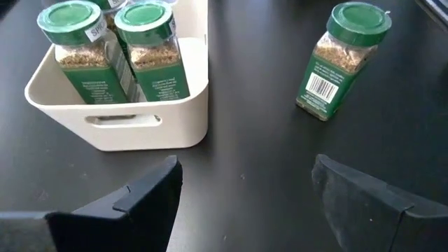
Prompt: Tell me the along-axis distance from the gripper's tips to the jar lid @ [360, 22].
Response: 0.091 m along the approach axis.

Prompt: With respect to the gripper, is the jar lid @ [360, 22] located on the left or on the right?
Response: Right.

